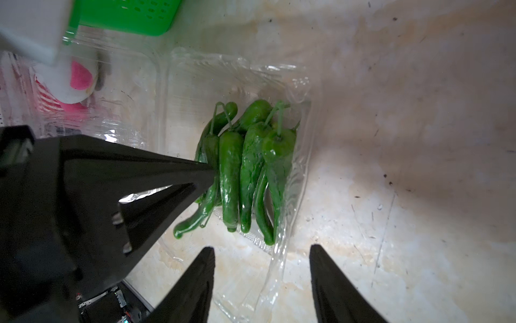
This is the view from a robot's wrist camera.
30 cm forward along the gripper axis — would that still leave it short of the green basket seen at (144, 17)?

no

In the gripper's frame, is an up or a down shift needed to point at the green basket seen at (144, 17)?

Shift up.

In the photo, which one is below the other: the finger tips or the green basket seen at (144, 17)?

In the photo, the finger tips are below the green basket seen at (144, 17).

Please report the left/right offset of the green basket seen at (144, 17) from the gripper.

Should be 12.0 cm left.

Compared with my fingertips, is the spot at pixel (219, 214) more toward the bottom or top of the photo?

The spot at pixel (219, 214) is nearer the top of the photo than the fingertips.

